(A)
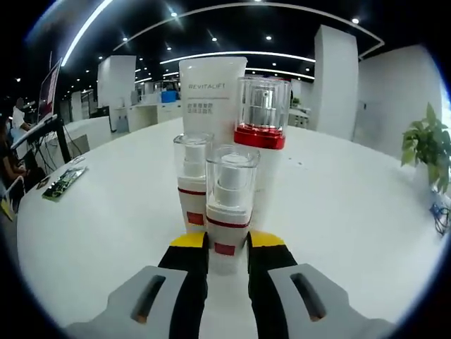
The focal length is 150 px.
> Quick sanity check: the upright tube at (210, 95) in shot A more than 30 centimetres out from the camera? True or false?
false
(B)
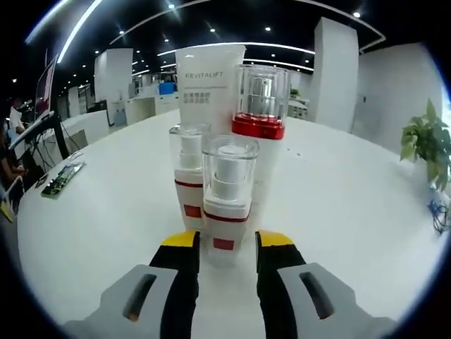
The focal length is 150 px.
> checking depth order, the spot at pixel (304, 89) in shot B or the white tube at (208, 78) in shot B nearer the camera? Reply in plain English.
Closer: the white tube at (208, 78) in shot B
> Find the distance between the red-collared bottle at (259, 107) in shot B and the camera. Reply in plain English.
Roughly 9.3 centimetres.
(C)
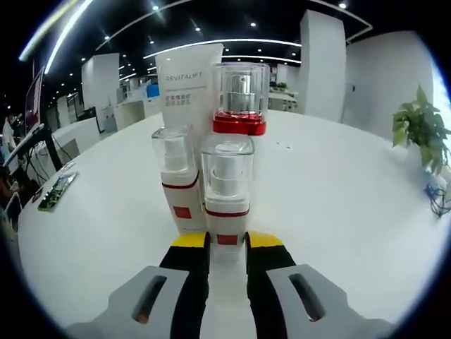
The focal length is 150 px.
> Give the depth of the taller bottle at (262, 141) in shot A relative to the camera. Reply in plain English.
Estimated at 9.6 centimetres.
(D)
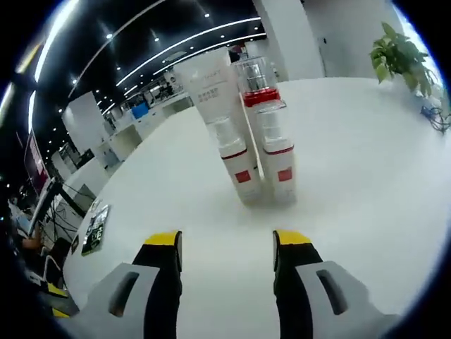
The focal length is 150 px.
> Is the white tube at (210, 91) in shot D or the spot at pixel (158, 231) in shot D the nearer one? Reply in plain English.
the white tube at (210, 91) in shot D
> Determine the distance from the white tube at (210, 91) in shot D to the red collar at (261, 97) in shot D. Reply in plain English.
Approximately 5.2 centimetres.
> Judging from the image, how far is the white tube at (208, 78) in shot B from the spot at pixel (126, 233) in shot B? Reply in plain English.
Just about 18.9 centimetres.
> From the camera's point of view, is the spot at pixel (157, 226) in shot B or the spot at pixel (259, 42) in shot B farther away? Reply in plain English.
It's the spot at pixel (259, 42) in shot B.
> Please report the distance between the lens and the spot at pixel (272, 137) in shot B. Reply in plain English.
The depth is 9.1 centimetres.
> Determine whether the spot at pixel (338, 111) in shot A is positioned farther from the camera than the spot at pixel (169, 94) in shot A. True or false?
false
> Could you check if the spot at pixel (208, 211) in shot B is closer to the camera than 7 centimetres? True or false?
false
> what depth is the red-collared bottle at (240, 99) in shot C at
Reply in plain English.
Close to 9.2 centimetres.
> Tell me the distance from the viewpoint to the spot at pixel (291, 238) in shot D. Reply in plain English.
I'd say 8.5 centimetres.
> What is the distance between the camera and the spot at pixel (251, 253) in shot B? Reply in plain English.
13.6 centimetres from the camera.
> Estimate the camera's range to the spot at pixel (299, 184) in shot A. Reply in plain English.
Roughly 26.5 centimetres from the viewpoint.
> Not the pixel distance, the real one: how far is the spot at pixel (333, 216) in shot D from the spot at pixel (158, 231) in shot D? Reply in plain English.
approx 24.3 centimetres
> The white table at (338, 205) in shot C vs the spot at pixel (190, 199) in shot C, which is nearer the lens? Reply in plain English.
The spot at pixel (190, 199) in shot C, by the look of it.
